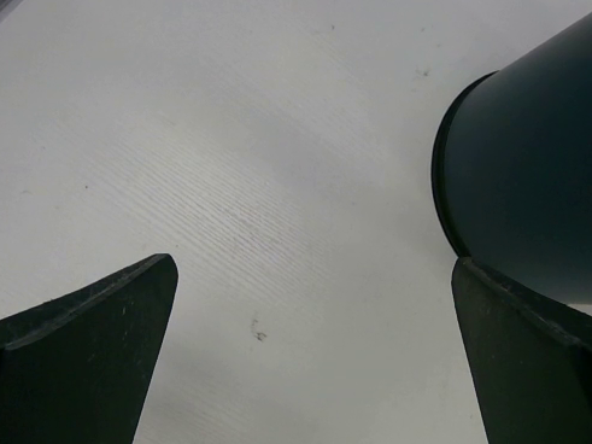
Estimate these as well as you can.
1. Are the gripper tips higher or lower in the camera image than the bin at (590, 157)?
Lower.
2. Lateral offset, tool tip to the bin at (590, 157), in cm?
15.2 cm to the right.
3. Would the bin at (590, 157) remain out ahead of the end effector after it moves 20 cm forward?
No
